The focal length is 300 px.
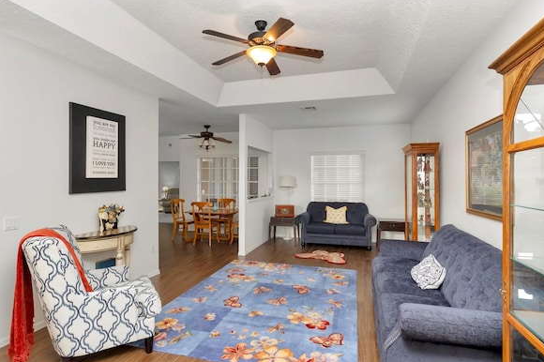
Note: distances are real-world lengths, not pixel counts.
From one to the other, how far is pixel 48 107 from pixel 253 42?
6.92 feet

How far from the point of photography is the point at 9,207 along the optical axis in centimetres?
261

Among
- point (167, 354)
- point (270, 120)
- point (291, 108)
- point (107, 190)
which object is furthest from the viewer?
point (270, 120)

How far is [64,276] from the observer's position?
2066mm

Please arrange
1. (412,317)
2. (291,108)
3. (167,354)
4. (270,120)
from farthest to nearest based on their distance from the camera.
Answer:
1. (270,120)
2. (291,108)
3. (167,354)
4. (412,317)

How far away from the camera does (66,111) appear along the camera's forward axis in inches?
122

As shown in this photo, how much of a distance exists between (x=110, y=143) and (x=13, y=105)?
40.6 inches

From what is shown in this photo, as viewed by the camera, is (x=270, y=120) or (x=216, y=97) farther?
(x=270, y=120)

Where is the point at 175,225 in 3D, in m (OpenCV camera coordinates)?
(-2.38, 1.10, 7.39)

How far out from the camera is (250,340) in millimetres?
2592

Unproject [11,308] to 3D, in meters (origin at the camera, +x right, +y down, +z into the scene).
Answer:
(-2.30, 1.12, 2.62)

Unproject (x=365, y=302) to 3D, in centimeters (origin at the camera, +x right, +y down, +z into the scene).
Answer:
(106, 138, 341)

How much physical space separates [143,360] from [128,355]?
0.53 feet

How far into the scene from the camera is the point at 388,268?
10.4 ft

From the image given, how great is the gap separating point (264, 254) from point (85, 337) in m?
3.70

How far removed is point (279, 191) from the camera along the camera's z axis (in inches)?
296

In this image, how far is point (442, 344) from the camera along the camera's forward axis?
174cm

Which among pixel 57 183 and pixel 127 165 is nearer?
pixel 57 183

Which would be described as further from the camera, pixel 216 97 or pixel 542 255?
pixel 216 97

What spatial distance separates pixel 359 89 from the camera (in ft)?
14.3

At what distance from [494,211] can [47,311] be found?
11.5 ft

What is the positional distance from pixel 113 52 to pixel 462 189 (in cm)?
389

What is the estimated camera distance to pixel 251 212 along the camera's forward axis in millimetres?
6059
